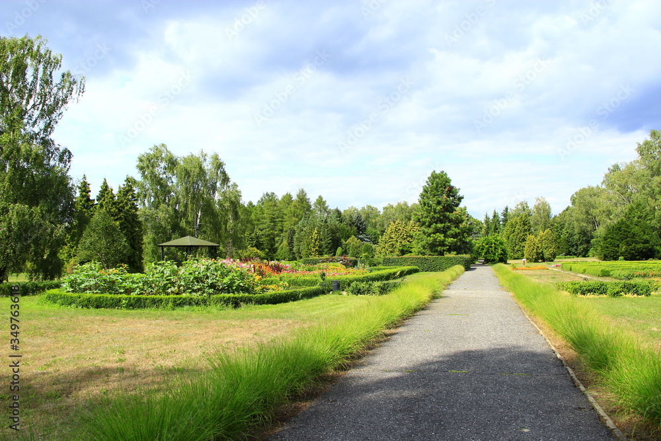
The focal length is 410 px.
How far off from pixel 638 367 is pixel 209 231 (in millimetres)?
28321

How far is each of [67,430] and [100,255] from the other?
20851 mm

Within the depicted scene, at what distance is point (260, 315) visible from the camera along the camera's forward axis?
30.7 feet

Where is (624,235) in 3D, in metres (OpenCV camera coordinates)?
(21.63, 1.07, 29.83)

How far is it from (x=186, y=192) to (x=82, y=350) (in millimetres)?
24229

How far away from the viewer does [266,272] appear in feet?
51.5

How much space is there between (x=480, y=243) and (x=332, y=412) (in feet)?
151

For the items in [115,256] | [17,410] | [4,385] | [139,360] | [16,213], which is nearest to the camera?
[17,410]

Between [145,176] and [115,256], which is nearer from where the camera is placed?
[115,256]

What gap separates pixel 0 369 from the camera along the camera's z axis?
4.73 m

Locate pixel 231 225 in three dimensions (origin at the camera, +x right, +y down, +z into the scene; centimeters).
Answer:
(-751, 40, 3061)

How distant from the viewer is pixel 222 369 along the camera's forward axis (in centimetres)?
357

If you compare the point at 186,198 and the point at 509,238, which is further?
the point at 509,238

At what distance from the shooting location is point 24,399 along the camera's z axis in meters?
3.77

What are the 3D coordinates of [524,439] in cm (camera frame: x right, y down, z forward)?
(143, 161, 299)

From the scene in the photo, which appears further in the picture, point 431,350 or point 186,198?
point 186,198

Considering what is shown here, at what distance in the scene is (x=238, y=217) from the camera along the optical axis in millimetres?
30734

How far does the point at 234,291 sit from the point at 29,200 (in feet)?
38.1

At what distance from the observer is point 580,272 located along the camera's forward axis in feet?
78.6

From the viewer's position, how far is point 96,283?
11.5 metres

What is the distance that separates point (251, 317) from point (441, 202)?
31104mm

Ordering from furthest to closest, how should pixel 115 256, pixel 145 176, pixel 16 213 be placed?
pixel 145 176, pixel 115 256, pixel 16 213

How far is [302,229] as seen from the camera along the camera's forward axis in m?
52.4
